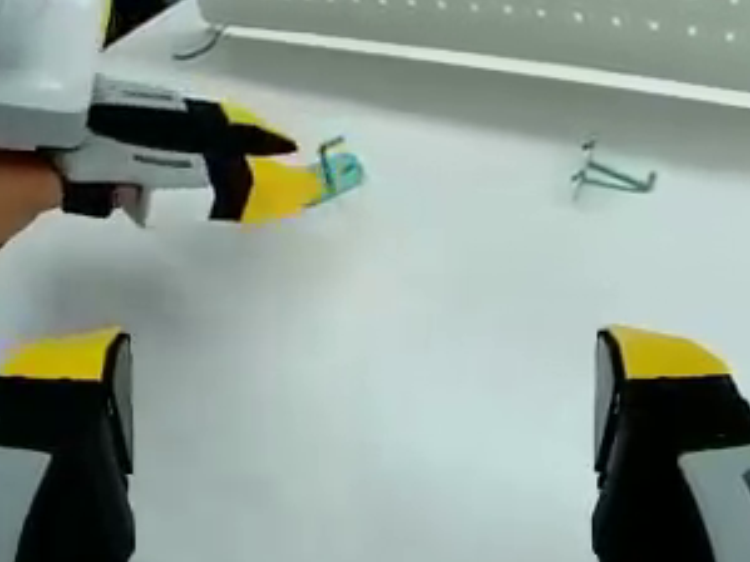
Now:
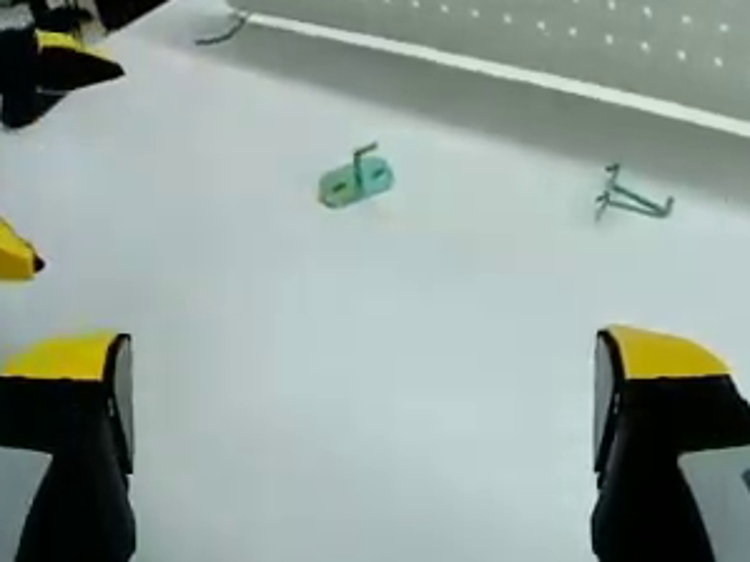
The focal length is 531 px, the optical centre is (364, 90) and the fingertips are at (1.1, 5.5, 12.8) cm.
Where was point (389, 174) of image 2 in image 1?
[359, 168]
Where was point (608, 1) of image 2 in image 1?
out of view
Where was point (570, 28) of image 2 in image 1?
[538, 10]
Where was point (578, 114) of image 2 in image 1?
[554, 97]
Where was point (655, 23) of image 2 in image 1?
out of view
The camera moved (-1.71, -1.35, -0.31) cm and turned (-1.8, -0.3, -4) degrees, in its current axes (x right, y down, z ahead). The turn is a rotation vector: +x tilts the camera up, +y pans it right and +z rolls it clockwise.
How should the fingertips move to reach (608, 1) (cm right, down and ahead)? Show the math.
In image 1: out of view, so can't triangulate
Depth ~ 31.5 cm
Right of the camera ~ 15.8 cm
Down from the camera ~ -5.8 cm
Offset = (right, down, depth) - fingertips = (15.8, -5.8, 31.5) - (1.1, 5.5, 12.8) = (14.7, -11.3, 18.7) cm
Would closing now pinch that exact spot? no
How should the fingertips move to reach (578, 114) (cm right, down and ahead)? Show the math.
In image 1: (554, 97)
Lens distortion: too large to triangulate
Depth ~ 34.5 cm
Right of the camera ~ 14.7 cm
Down from the camera ~ 1.6 cm
Offset = (right, down, depth) - fingertips = (14.7, 1.6, 34.5) - (1.1, 5.5, 12.8) = (13.6, -3.9, 21.7) cm
Would closing now pinch that exact spot? no
